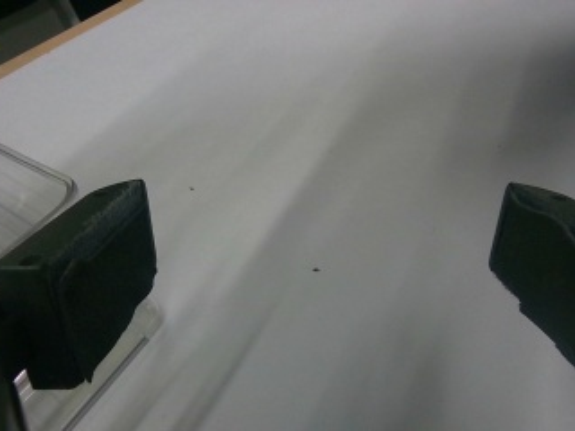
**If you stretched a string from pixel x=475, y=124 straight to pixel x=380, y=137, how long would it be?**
5.7 centimetres

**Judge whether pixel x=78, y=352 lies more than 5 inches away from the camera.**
no

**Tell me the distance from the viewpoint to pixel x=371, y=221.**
19.2 centimetres

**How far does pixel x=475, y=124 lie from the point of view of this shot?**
22.9 centimetres

